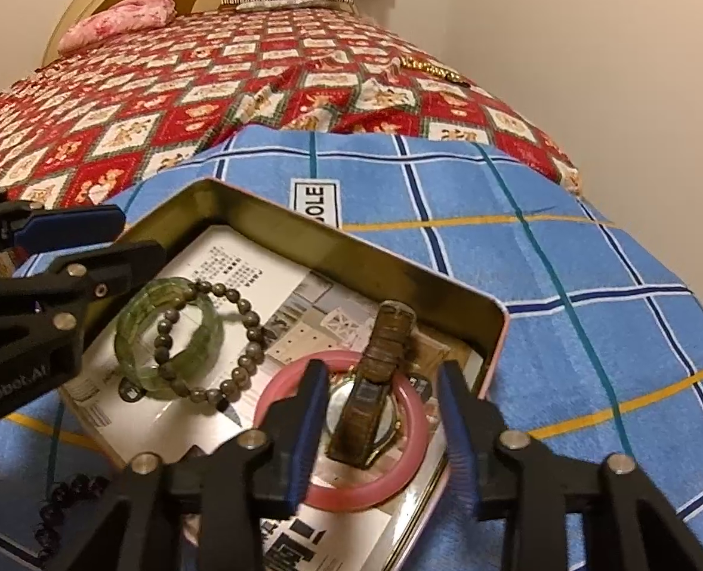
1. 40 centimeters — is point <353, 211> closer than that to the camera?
yes
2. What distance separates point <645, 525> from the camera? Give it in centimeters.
~4.4 centimeters
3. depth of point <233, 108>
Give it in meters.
~0.368 meters
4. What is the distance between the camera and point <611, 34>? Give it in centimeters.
~79.3 centimeters
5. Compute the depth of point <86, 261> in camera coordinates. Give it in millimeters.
~102 millimeters
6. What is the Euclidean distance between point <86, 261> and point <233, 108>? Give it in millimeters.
~331 millimeters
